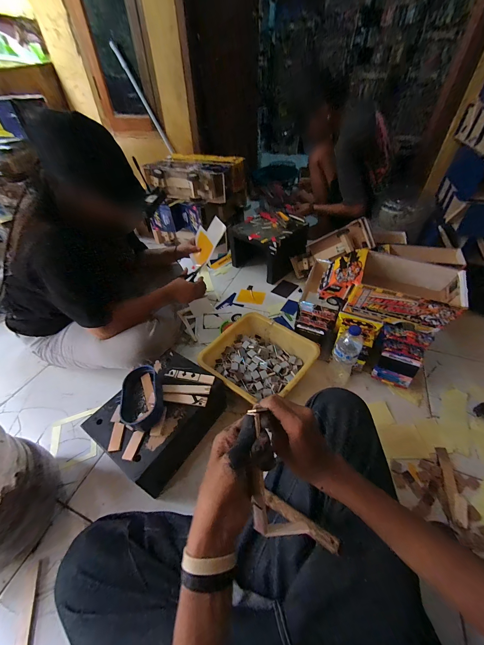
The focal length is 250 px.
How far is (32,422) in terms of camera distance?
696 mm

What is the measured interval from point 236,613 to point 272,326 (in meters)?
0.615

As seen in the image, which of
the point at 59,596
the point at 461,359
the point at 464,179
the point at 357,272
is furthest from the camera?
the point at 464,179

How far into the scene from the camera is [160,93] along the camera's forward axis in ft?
4.313

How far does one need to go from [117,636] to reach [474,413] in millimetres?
907

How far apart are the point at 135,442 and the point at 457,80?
5.786 feet

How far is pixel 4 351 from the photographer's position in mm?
1064

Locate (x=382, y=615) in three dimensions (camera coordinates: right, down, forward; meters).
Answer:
(0.182, 0.382, 0.319)

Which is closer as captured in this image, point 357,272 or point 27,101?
point 357,272

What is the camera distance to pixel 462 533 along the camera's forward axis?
50.5cm

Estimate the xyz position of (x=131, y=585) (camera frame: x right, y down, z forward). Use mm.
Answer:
(-173, 413, 386)

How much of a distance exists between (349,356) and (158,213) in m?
1.095

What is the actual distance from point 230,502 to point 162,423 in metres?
0.327

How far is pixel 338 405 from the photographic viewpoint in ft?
1.520

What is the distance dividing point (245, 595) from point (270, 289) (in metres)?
0.954

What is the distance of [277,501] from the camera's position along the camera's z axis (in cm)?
43.6

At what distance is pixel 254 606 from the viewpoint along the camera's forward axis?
37.1cm

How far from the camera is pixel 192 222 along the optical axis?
123.4 centimetres

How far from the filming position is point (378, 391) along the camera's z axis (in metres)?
0.737

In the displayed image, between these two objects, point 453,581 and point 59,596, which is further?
point 59,596

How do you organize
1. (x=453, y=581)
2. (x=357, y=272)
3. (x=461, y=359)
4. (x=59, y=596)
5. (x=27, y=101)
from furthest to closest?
(x=27, y=101), (x=461, y=359), (x=357, y=272), (x=59, y=596), (x=453, y=581)

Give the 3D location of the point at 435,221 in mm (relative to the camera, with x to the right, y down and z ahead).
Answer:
(803, -418, 1020)

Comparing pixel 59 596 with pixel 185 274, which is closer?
pixel 59 596
